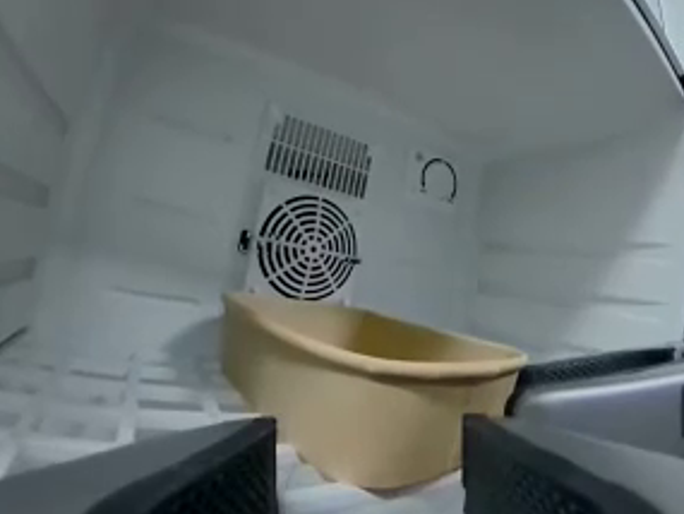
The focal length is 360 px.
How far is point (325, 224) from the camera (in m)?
0.277
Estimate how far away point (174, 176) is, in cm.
22.7
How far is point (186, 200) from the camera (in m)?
0.232
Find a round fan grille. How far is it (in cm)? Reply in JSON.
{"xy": [306, 243], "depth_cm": 26.8}
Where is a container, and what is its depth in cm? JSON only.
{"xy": [370, 392], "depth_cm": 11.0}
